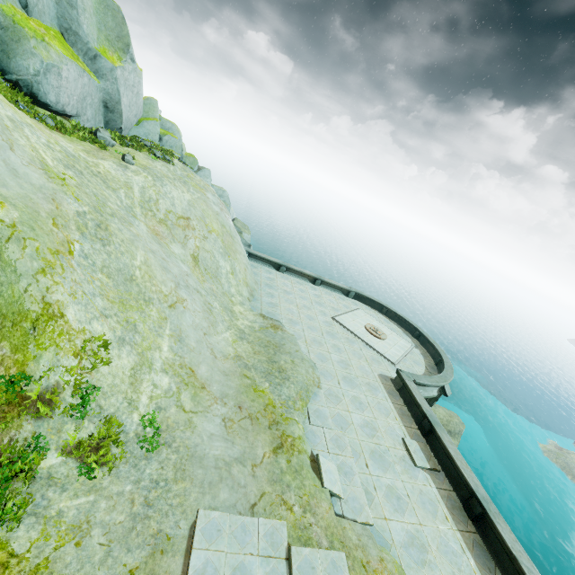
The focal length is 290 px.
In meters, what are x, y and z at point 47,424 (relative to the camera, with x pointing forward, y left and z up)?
(6.89, 5.76, -3.29)

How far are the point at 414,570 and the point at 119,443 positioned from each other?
9.50 meters

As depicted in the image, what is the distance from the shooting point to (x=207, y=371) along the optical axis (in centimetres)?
1112

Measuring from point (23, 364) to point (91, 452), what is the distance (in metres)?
2.69

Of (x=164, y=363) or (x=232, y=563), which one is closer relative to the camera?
(x=232, y=563)

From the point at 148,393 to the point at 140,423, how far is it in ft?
3.03

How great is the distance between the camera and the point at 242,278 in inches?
771

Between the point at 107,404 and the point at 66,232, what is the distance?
5.17 metres

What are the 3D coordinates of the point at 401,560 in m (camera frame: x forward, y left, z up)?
(8.82, -3.49, -8.37)

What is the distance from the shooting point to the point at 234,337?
13938mm

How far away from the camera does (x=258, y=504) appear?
26.0 ft

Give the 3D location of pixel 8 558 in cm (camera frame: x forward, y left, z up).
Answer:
(503, 488, -474)

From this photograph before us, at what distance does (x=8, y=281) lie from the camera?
6.70m

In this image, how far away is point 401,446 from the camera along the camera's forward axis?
13.2 metres

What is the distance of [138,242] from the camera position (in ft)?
38.0

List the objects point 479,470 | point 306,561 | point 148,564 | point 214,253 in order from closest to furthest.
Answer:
1. point 148,564
2. point 306,561
3. point 214,253
4. point 479,470

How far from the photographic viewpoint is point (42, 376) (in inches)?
275

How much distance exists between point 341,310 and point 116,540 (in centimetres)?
2076

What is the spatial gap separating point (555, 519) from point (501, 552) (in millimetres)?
35714

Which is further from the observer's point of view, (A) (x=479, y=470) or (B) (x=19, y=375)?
(A) (x=479, y=470)

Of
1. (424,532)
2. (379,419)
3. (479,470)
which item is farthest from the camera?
(479,470)

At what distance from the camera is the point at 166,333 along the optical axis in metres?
10.8

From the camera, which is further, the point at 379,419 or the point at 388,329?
the point at 388,329
